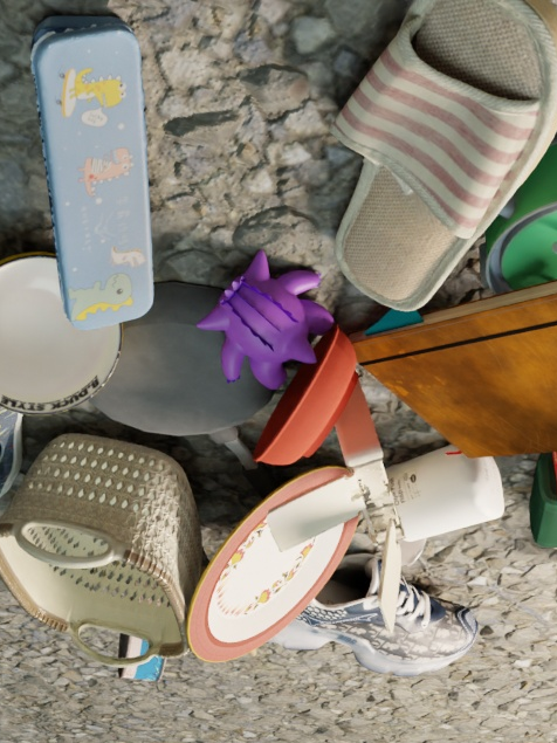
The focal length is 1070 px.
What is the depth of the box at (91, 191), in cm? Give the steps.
Edges: (84, 15), (103, 326)
Physical size across the line of sight ≈ 19.4 cm
Size in pixels = √((103 − 84)² + (326 − 15)²) = 312 px
Distance from the camera = focal length × physical size ÷ size in pixels = 1070 × 19.4 ÷ 312 = 66.5 cm
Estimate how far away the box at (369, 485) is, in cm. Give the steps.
Edges: (298, 385), (384, 631)
Physical size across the line of sight ≈ 21.8 cm
Size in pixels = √((384 − 298)² + (631 − 385)²) = 261 px
Distance from the camera = focal length × physical size ÷ size in pixels = 1070 × 21.8 ÷ 261 = 89.4 cm
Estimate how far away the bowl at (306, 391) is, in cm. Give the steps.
Edges: (338, 325), (260, 462)
Physical size across the line of sight ≈ 12.1 cm
Size in pixels = √((338 − 260)² + (462 − 325)²) = 158 px
Distance from the camera = focal length × physical size ÷ size in pixels = 1070 × 12.1 ÷ 158 = 81.9 cm
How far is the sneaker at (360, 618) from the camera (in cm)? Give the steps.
Edges: (272, 641), (477, 626)
Physical size across the line of sight ≈ 22.8 cm
Size in pixels = √((477 − 272)² + (641 − 626)²) = 206 px
Distance from the camera = focal length × physical size ÷ size in pixels = 1070 × 22.8 ÷ 206 = 118.4 cm
